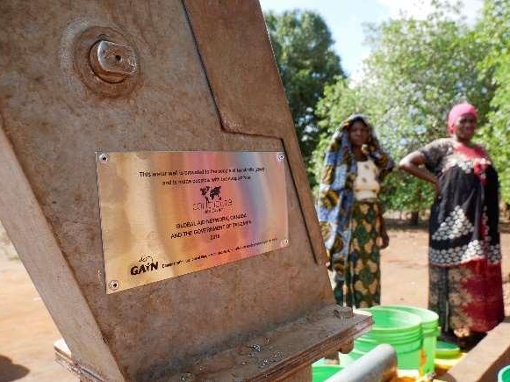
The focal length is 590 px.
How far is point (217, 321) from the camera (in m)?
2.000
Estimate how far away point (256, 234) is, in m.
2.108
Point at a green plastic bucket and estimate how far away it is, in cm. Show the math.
Pixel: (426, 332)
Opposite edges: (411, 306), (434, 371)
Size in the image = sqrt((434 - 411)**2 + (371 - 306)**2) = 69 px
Real size ~ 37.3 cm
Distance from the camera = focal length * real size / size in the image = 590 * 37.3 / 69 = 318.9 cm
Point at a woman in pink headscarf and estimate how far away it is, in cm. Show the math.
Pixel: (463, 228)
Opposite edges: (452, 109), (471, 335)
Size in the image = sqrt((471 - 452)**2 + (335 - 109)**2) = 227 px
Real size ~ 151.6 cm
Distance from the camera = focal length * real size / size in the image = 590 * 151.6 / 227 = 394.0 cm
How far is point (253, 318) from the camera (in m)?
2.087
